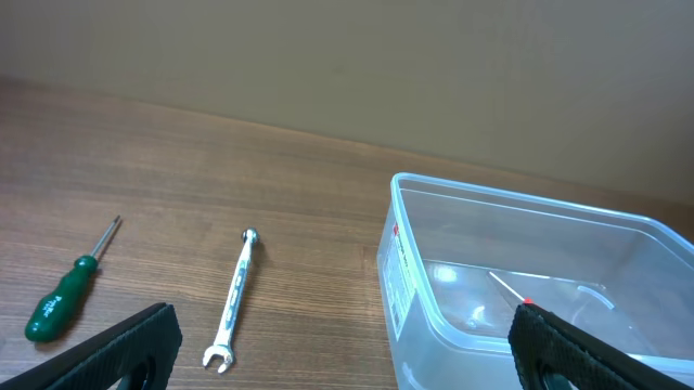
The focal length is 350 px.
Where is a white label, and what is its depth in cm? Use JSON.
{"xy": [398, 275], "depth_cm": 27.0}
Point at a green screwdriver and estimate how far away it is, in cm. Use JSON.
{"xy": [56, 308], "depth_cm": 24.0}
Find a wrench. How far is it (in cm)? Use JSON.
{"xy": [220, 348], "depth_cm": 24.7}
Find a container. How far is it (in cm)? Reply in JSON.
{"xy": [596, 261], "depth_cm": 39.8}
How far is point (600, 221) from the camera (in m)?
0.372
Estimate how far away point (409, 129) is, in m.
0.616
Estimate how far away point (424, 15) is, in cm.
51.8
